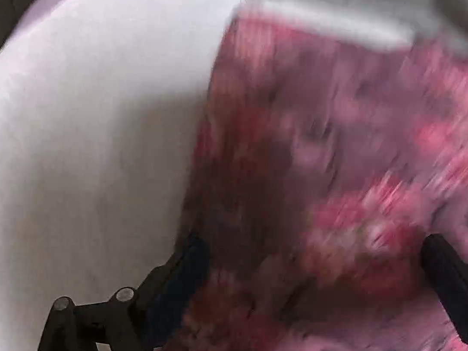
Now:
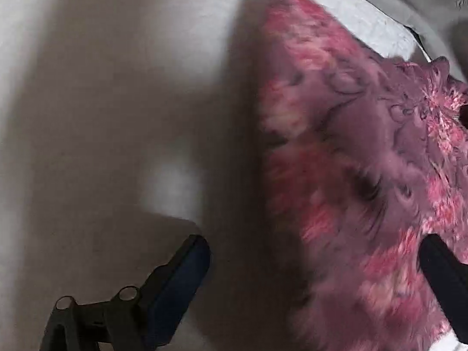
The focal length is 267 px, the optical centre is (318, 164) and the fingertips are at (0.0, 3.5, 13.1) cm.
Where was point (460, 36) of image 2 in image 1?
[445, 3]
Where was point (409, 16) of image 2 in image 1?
[391, 8]
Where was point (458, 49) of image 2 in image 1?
[453, 17]
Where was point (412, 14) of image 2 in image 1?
[393, 5]
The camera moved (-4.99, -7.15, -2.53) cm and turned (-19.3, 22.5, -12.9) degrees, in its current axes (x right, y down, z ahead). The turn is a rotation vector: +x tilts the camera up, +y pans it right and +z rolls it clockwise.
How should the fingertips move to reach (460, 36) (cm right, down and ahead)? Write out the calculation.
Match in image 1: (445, 3)
Lens distortion: significant, but it mostly cancels in the depth
With the camera's turn undone = (445, 3) rotated by (19.3, -22.5, 12.9) degrees = (395, -88)
Shift in y = -88 - 36 = -124 px
Pixels from centre = -88 - 164 = -252 px
Depth = (focal length * move down - pixels from centre * move ahead) / shift = (267 * (-7.15) - (-252) * (-2.53)) / (-124) = (-1909.05 - 637.56) / (-124) = -2546.61 / (-124) = 20.5 cm
Right of the camera ~ 13.5 cm
Down from the camera ~ -12.2 cm
From the fingertips = (right, down, depth) - fingertips = (13.5, -12.2, 20.5) - (0.0, 3.5, 13.1) = (13.5, -15.7, 7.4) cm
Is that point where the fingertips would close? no
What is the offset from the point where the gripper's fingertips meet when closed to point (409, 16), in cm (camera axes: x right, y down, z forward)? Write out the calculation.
Match in image 1: (391, 8)
Lens distortion: significant, but it mostly cancels in the depth
With the camera's turn undone = (391, 8) rotated by (19.3, -22.5, 12.9) degrees = (342, -116)
Shift in y = -116 - 16 = -132 px
Pixels from centre = -116 - 164 = -280 px
Depth = (focal length * move down - pixels from centre * move ahead) / shift = (267 * (-7.15) - (-280) * (-2.53)) / (-132) = (-1909.05 - 708.4) / (-132) = -2617.45 / (-132) = 19.8 cm
Right of the camera ~ 8.0 cm
Down from the camera ~ -13.1 cm
From the fingertips = (right, down, depth) - fingertips = (8.0, -13.1, 19.8) - (0.0, 3.5, 13.1) = (8.0, -16.6, 6.7) cm
Is that point where the fingertips would close? no
